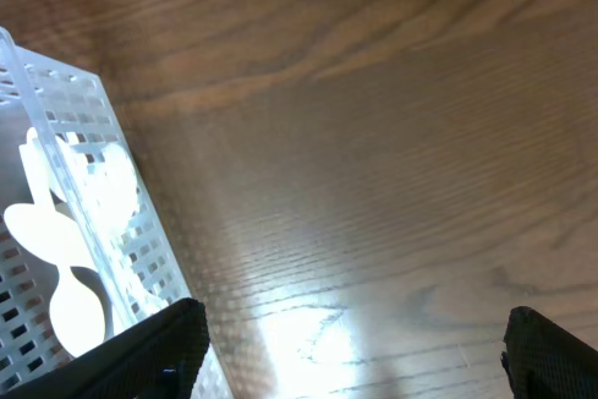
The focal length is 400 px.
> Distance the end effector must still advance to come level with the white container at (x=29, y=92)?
0.143 metres.
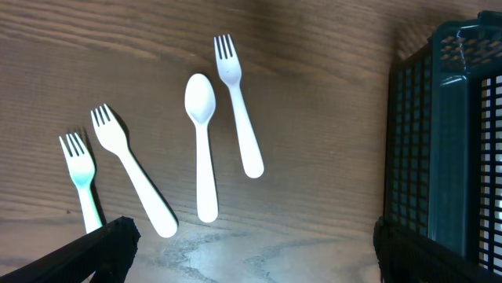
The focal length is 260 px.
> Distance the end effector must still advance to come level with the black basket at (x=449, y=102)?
0.225 metres.
